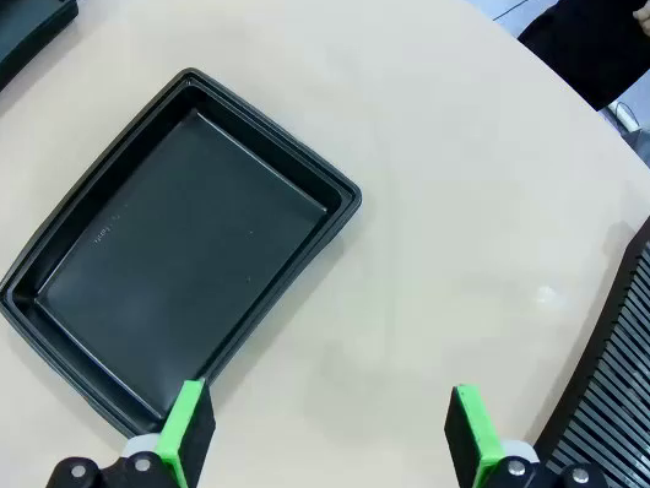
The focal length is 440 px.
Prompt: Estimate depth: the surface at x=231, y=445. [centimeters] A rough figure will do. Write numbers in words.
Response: Twenty-four centimetres

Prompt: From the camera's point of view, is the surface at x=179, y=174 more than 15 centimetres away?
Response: Yes

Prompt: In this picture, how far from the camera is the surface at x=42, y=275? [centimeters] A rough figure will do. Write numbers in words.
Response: Twenty-four centimetres

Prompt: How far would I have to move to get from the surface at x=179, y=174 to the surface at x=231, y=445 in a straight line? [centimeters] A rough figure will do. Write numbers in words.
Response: Seventeen centimetres

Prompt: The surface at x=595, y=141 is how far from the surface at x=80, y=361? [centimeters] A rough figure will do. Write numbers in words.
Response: Forty-three centimetres

